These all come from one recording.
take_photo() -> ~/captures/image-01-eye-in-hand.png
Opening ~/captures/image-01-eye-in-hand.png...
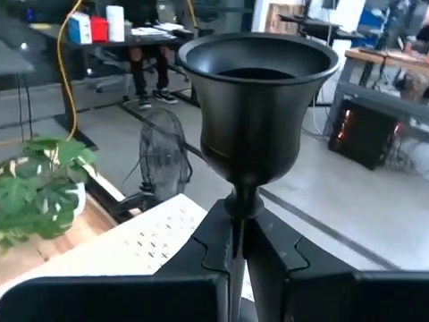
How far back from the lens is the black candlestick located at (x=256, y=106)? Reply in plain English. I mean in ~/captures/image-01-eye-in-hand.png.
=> Looks like 7 cm.
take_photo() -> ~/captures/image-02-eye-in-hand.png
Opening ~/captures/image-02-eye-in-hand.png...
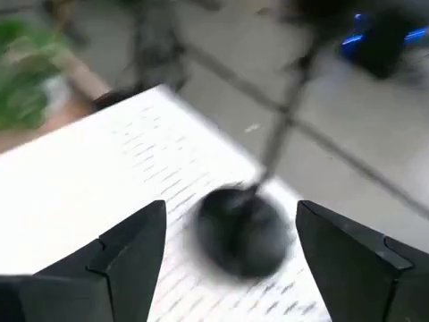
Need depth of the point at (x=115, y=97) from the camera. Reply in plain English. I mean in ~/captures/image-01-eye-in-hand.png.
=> It's 310 cm away.
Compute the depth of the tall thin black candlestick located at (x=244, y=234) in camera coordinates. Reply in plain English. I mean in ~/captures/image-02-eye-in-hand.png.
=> 19 cm, roughly.
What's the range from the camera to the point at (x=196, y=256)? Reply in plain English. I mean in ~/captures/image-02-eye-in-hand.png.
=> Maybe 18 cm.
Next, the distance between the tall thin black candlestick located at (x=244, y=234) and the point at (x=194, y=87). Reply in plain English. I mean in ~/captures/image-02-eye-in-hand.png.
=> Close to 180 cm.
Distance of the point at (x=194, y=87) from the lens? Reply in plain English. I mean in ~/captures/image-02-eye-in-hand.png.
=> Approximately 190 cm.
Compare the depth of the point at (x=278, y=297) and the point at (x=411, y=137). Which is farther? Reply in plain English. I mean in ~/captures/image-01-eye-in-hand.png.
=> The more distant is the point at (x=411, y=137).
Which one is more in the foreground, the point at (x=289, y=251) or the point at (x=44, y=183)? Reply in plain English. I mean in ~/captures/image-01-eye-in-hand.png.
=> The point at (x=289, y=251) is nearer the lens.
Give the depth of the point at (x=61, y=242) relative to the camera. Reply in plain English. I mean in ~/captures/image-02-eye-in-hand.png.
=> 17 cm.
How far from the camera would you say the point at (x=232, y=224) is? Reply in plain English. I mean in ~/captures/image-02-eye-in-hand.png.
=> It's 19 cm away.
